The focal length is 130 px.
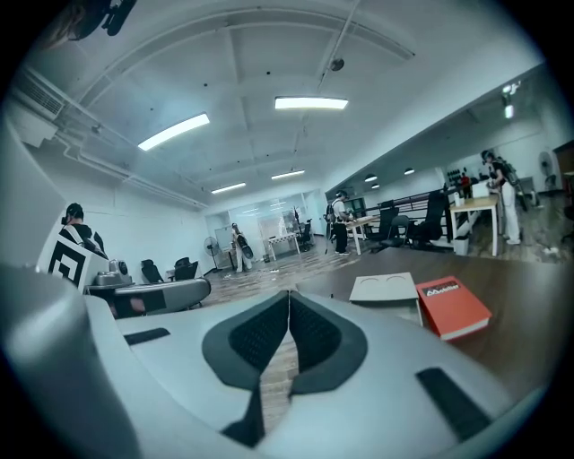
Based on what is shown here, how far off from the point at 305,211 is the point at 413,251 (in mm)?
4988

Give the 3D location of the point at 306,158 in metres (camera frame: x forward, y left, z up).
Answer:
(4.900, -0.678, 2.688)

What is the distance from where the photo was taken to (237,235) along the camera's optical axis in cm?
463.8

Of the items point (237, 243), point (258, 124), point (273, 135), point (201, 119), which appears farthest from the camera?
point (237, 243)

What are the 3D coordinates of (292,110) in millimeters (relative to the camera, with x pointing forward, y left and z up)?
(2575, -94, 2716)

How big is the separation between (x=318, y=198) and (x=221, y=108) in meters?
4.66

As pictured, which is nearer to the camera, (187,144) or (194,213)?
(187,144)

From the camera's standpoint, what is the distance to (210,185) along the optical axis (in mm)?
4947

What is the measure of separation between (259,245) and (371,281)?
5.07 m

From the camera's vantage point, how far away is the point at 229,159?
3939 millimetres

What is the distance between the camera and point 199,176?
4.33 meters

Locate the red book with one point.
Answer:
[453, 307]

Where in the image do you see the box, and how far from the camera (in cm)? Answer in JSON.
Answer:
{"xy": [384, 287], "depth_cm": 41.8}

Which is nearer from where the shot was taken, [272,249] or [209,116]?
[209,116]

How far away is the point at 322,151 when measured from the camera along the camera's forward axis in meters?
4.73

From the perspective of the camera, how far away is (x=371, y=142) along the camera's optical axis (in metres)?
2.62

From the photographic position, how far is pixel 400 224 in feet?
6.30

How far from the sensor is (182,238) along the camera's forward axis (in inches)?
146.07

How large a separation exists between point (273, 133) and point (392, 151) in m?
3.01
